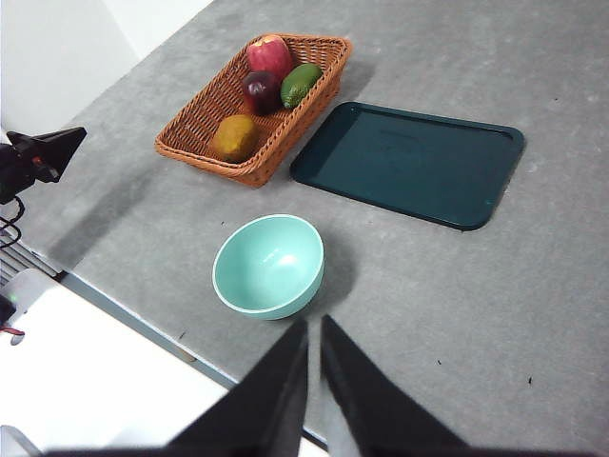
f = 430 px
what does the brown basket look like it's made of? woven wicker
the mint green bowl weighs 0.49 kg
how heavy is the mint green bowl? 0.49 kg
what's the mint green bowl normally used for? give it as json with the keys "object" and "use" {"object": "bowl", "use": "holding food"}
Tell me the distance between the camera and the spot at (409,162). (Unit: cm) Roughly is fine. 54
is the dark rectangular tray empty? yes, it's empty
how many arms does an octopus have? eight arms
